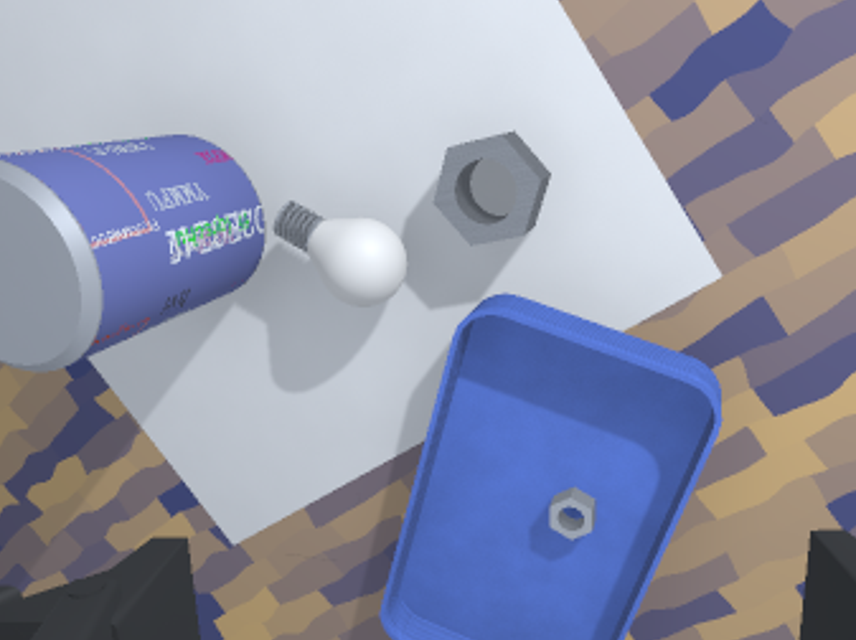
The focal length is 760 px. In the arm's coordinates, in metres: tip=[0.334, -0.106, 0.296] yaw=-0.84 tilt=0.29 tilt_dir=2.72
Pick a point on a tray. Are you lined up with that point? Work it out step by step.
Tray: at (506, 478)
Going straight down, the gripper lands at: (628, 284)
Gap right in the image ≈ -0.051 m
Gap up in the image ≈ -0.096 m
Image right, in the arm's axes = (cos(yaw), sin(yaw)) = (cos(-0.84), sin(-0.84)) = (0.667, -0.745)
Image up, in the arm's axes = (-sin(yaw), cos(yaw)) = (0.745, 0.667)
Move = gap right · image right + gap up · image up = -0.051 · (0.667, -0.745) + (-0.096) · (0.745, 0.667) = (-0.106, -0.026) m
Target = tip + move = (0.334, -0.106) + (-0.106, -0.026) = (0.228, -0.132) m
Distance to move = √((-0.106)² + (-0.026)²) = 0.109 m
Lined up (within 0.02 m)? 0.109 ≥ 0.02, so no
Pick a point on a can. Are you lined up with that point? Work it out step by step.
Can: at (85, 242)
Going straight down, the gripper lands at: (628, 284)
Gap right in the image ≈ -0.164 m
Gap up in the image ≈ 0.031 m
Image right, in the arm's axes = (cos(yaw), sin(yaw)) = (cos(-0.84), sin(-0.84)) = (0.667, -0.745)
Image up, in the arm's axes = (-sin(yaw), cos(yaw)) = (0.745, 0.667)
Move = gap right · image right + gap up · image up = -0.164 · (0.667, -0.745) + 0.031 · (0.745, 0.667) = (-0.086, 0.143) m
Target = tip + move = (0.334, -0.106) + (-0.086, 0.143) = (0.248, 0.037) m
Distance to move = √((-0.086)² + 0.143²) = 0.167 m
Lined up (within 0.02 m)? 0.167 ≥ 0.02, so no
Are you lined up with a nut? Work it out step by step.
Nut: at (466, 204)
Going straight down, the gripper lands at: (628, 284)
Gap right in the image ≈ -0.065 m
Gap up in the image ≈ 0.033 m
Image right, in the arm's axes = (cos(yaw), sin(yaw)) = (cos(-0.84), sin(-0.84)) = (0.667, -0.745)
Image up, in the arm's axes = (-sin(yaw), cos(yaw)) = (0.745, 0.667)
Move = gap right · image right + gap up · image up = -0.065 · (0.667, -0.745) + 0.033 · (0.745, 0.667) = (-0.019, 0.070) m
Target = tip + move = (0.334, -0.106) + (-0.019, 0.070) = (0.315, -0.036) m
Distance to move = √((-0.019)² + 0.070²) = 0.073 m
Lined up (within 0.02 m)? 0.073 ≥ 0.02, so no
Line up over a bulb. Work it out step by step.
Bulb: at (346, 252)
Going straight down, the gripper lands at: (628, 284)
Gap right in the image ≈ -0.107 m
Gap up in the image ≈ 0.015 m
Image right, in the arm's axes = (cos(yaw), sin(yaw)) = (cos(-0.84), sin(-0.84)) = (0.667, -0.745)
Image up, in the arm's axes = (-sin(yaw), cos(yaw)) = (0.745, 0.667)
Move = gap right · image right + gap up · image up = -0.107 · (0.667, -0.745) + 0.015 · (0.745, 0.667) = (-0.060, 0.090) m
Target = tip + move = (0.334, -0.106) + (-0.060, 0.090) = (0.274, -0.016) m
Distance to move = √((-0.060)² + 0.090²) = 0.108 m
Lined up before moving (within 0.02 m)? 0.108 ≥ 0.02, so no
